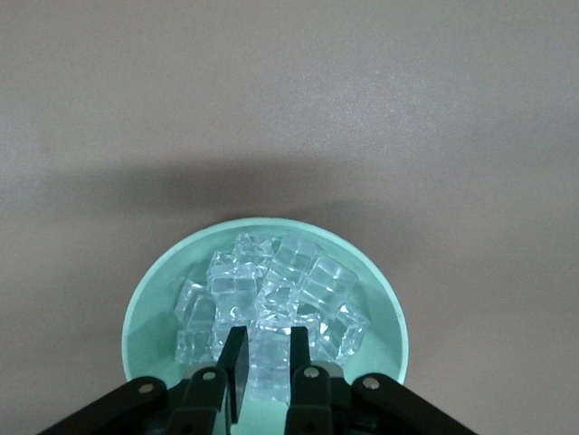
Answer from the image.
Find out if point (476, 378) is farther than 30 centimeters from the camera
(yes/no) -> No.
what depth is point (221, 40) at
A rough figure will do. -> 19 centimeters.
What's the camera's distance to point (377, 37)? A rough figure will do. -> 19 centimeters.
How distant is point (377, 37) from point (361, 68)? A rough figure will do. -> 2 centimeters.
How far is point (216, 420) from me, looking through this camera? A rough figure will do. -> 9 centimeters.
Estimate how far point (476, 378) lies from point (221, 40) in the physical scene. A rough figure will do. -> 26 centimeters.
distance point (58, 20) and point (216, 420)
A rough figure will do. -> 21 centimeters.
